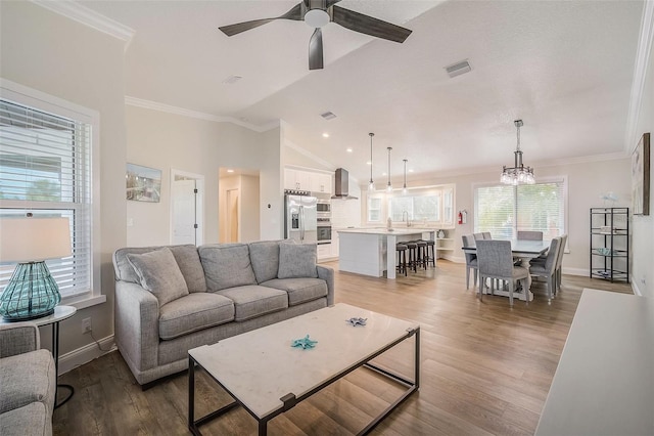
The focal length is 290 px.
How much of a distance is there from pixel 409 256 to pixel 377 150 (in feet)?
8.44

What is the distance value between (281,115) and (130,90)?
2.46m

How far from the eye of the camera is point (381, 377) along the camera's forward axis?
2.25 m

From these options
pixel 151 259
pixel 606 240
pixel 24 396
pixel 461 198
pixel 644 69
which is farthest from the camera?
pixel 461 198

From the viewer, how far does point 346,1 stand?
105 inches

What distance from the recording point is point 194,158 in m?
5.23

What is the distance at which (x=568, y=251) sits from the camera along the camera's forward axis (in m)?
5.96

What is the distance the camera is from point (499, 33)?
306 cm

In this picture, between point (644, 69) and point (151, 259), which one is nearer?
point (151, 259)

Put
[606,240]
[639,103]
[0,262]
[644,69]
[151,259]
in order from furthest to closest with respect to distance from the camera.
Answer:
[606,240] > [639,103] > [644,69] > [151,259] > [0,262]

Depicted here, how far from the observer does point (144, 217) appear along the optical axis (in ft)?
14.8

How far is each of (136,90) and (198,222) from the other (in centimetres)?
229

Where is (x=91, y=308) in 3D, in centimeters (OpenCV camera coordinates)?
(-209, 80, 257)

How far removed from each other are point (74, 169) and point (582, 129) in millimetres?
6910

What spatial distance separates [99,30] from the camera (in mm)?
2637

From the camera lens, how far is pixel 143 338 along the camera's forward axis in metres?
2.05

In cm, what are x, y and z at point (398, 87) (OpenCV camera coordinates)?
(106, -195, 432)

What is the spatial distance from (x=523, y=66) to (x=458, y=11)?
1239mm

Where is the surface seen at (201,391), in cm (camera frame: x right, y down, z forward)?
(-89, 124, 206)

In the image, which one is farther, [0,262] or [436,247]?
[436,247]

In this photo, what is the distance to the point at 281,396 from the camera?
1293mm

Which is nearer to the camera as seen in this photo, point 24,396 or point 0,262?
point 24,396

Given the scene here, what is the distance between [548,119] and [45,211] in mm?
6387
